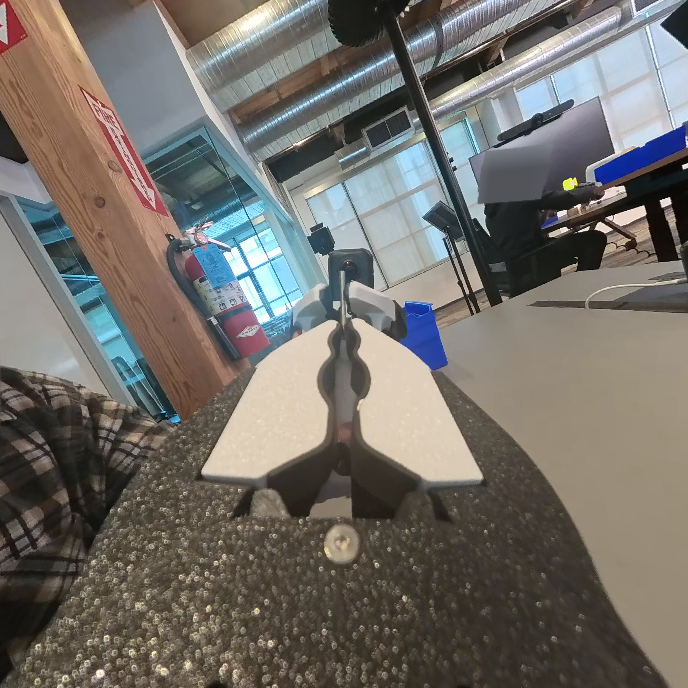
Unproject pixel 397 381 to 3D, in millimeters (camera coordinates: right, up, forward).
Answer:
(17, -12, 90)

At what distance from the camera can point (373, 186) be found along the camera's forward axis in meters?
4.972

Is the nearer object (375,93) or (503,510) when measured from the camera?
(503,510)

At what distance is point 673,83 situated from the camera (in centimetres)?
440.4

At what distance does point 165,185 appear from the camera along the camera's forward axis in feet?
11.707

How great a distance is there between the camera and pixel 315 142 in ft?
13.834

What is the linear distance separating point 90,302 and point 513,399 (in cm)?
565.9

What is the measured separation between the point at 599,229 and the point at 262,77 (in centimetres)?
524.2

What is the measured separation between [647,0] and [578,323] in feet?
21.338

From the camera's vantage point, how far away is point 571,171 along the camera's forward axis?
3640mm

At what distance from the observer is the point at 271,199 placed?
358.8 cm

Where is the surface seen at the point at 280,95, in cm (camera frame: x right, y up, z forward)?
(-72.1, 281.3, 327.2)

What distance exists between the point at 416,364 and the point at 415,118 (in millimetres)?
5278

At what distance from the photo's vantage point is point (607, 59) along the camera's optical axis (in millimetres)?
4386

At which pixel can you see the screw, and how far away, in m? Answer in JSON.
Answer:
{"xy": [342, 294], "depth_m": 0.150}

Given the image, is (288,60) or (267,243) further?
(267,243)

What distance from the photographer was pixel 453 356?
49.1 cm

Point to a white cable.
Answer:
(616,286)

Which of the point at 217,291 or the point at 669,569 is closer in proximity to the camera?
the point at 669,569
